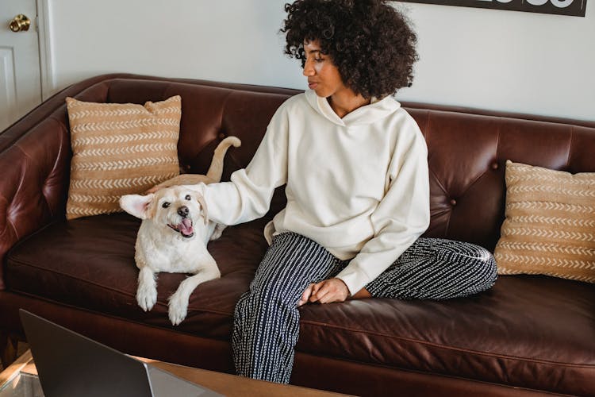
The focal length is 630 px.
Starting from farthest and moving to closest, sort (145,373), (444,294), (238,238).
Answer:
(238,238) > (444,294) > (145,373)

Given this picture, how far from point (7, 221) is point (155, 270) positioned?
55cm

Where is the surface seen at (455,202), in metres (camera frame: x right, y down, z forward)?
(0.57, 0.02, 2.26)

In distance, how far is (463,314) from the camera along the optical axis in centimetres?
177

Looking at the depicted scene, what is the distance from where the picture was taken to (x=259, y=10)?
2615 millimetres

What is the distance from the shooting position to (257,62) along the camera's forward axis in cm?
268

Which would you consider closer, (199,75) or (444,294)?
(444,294)

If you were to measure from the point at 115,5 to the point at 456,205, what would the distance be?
1679 mm

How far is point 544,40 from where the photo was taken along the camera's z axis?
7.95 feet

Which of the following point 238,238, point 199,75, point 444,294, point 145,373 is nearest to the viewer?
point 145,373

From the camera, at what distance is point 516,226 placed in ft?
6.75

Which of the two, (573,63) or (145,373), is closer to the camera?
(145,373)

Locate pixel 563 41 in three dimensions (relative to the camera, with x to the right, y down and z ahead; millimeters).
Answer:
(1017, -599, 2412)

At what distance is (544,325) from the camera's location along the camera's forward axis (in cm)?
173

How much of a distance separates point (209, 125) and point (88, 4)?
0.87 metres

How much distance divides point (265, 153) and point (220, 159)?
0.33 meters

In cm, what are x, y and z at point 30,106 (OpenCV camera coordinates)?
(-125, -43, 296)

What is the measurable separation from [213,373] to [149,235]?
2.25 ft

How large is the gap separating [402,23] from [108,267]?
3.86 feet

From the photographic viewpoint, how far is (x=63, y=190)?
2332 millimetres

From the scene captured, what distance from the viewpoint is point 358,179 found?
6.37 ft

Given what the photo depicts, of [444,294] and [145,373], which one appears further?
[444,294]

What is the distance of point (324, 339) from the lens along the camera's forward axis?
173 cm
